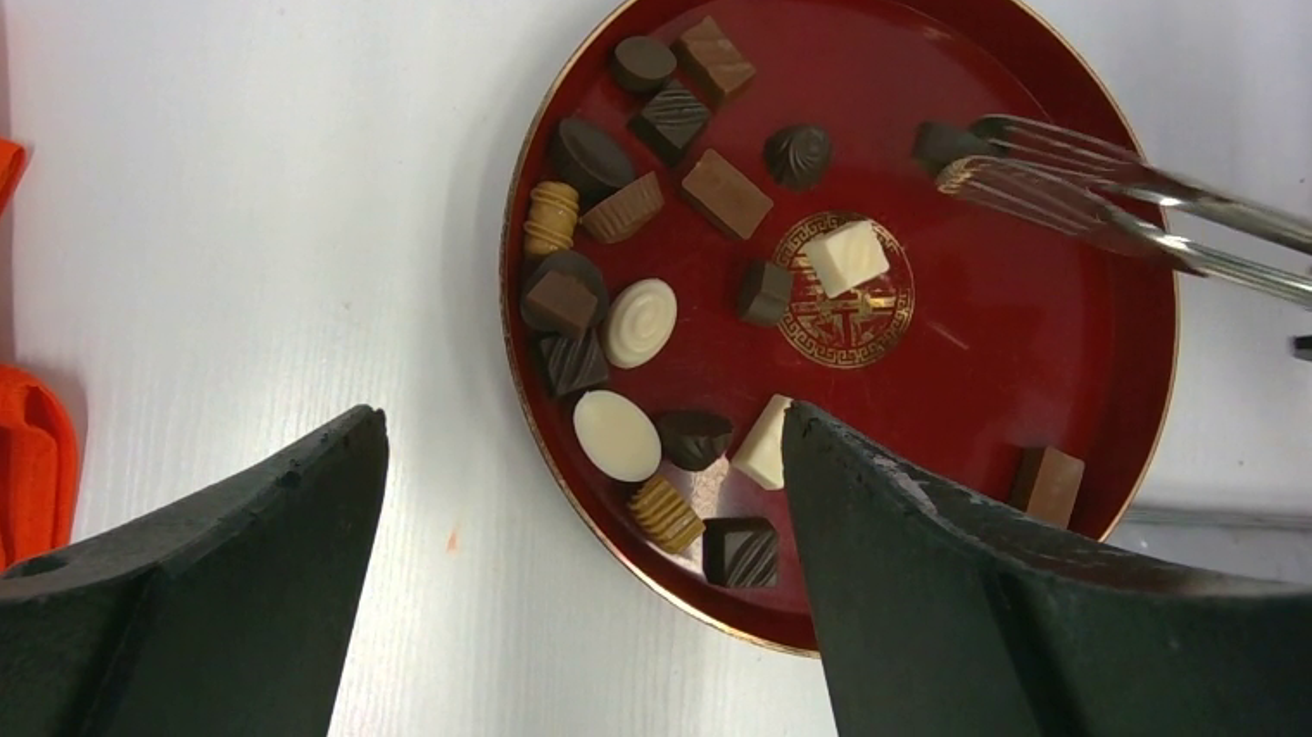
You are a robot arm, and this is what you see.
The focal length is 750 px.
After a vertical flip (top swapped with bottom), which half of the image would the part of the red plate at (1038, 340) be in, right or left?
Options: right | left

right

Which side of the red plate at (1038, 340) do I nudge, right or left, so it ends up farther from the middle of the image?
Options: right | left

left

